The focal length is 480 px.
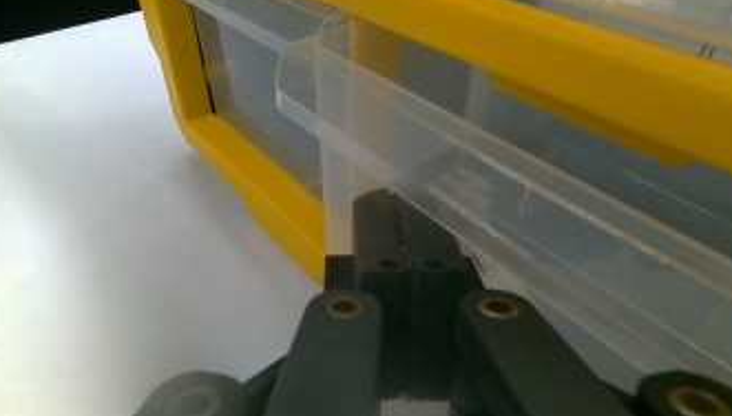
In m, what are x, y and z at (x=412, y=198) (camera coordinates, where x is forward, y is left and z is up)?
(0.093, -0.009, 0.002)

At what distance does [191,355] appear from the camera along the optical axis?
166 millimetres

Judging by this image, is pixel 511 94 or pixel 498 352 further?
pixel 511 94

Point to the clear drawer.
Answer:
[547, 211]

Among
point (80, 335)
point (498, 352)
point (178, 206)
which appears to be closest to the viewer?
point (498, 352)

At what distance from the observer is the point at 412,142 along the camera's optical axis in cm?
8.7

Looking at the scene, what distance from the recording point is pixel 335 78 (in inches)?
3.55

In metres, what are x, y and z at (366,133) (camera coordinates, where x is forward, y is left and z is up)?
(0.094, 0.000, 0.014)

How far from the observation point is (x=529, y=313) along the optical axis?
0.072m

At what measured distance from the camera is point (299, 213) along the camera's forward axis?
0.186m

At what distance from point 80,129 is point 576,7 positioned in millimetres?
276

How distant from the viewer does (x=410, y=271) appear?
0.269ft

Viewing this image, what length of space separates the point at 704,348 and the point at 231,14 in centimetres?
14.8

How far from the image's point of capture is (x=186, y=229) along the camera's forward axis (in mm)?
213

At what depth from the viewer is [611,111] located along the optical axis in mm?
79

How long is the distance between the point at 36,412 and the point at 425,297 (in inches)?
5.62

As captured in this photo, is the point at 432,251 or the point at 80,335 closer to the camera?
the point at 432,251
